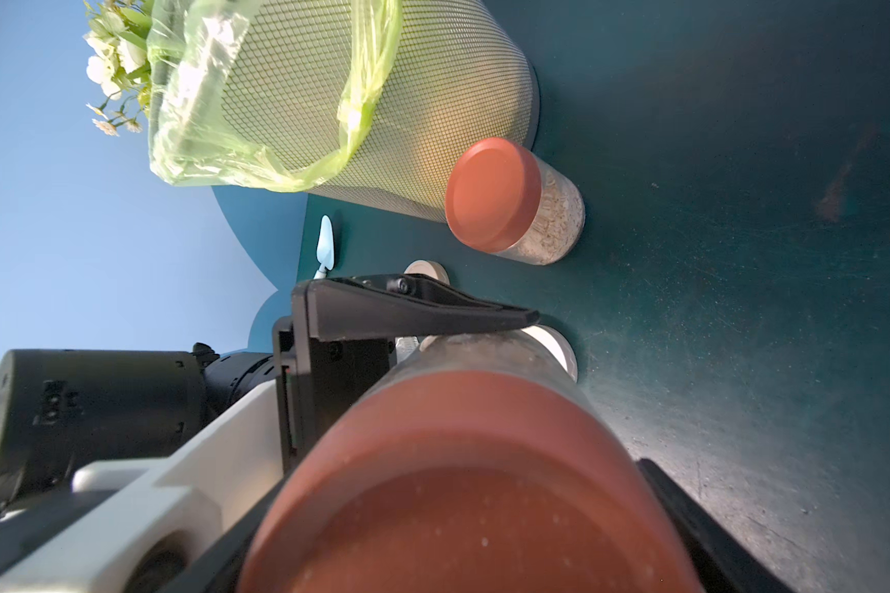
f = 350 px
Which horizontal and vertical shift centers the end effector on the orange lid at (x=494, y=182)? A rough figure will do.
Answer: 2 cm right, 4 cm up
left/right distance from the fingertips to the green plastic bag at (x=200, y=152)
A rough figure will do.
Answer: 15 cm left
The jar at (x=515, y=208), left of the hand or right of it?
Answer: right
